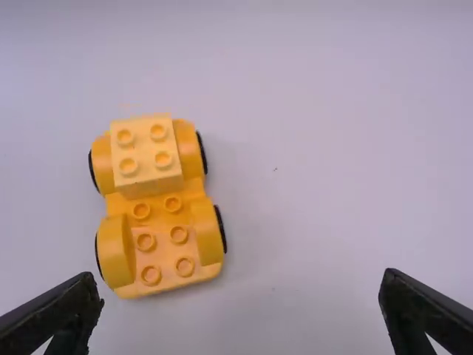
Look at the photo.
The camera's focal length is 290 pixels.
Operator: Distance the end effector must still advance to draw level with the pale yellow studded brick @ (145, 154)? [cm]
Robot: It's 6.2cm.
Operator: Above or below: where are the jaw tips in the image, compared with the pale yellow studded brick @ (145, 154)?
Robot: In the image, the jaw tips are below the pale yellow studded brick @ (145, 154).
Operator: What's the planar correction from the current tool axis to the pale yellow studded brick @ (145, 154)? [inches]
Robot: Move the gripper 1.8in left and 0.9in up.
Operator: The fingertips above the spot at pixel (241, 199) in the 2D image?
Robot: No.
